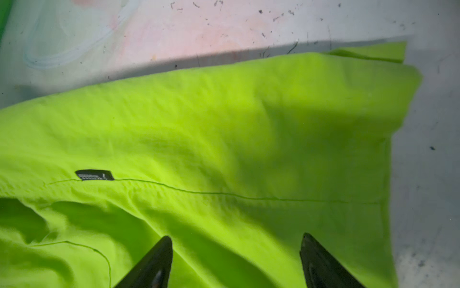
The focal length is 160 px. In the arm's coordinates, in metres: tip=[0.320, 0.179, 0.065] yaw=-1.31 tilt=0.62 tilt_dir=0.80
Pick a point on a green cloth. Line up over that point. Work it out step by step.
Green cloth: pixel (245, 153)
Going straight down, the gripper lands at: (247, 219)
Gap right in the image ~ 0.000 m
Gap up in the image ~ 0.049 m
Image right, in the arm's axes = (cos(yaw), sin(yaw)) = (cos(-1.31), sin(-1.31)) = (0.258, -0.966)
Image up, in the arm's axes = (-sin(yaw), cos(yaw)) = (0.966, 0.258)
Move = gap right * image right + gap up * image up = 0.000 * (0.258, -0.966) + 0.049 * (0.966, 0.258) = (0.047, 0.013) m
New position = tip + move = (0.320, 0.179) + (0.047, 0.013) = (0.367, 0.192) m
Distance to move = sqrt(0.047**2 + 0.013**2) = 0.049 m
Already lined up (within 0.02 m)? 0.049 >= 0.02, so no
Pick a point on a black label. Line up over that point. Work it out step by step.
Black label: pixel (90, 174)
Going straight down, the gripper lands at: (247, 219)
Gap right in the image ~ -0.161 m
Gap up in the image ~ 0.030 m
Image right, in the arm's axes = (cos(yaw), sin(yaw)) = (cos(-1.31), sin(-1.31)) = (0.258, -0.966)
Image up, in the arm's axes = (-sin(yaw), cos(yaw)) = (0.966, 0.258)
Move = gap right * image right + gap up * image up = -0.161 * (0.258, -0.966) + 0.030 * (0.966, 0.258) = (-0.013, 0.163) m
New position = tip + move = (0.320, 0.179) + (-0.013, 0.163) = (0.307, 0.342) m
Distance to move = sqrt((-0.013)**2 + 0.163**2) = 0.164 m
Already lined up (within 0.02 m)? 0.164 >= 0.02, so no
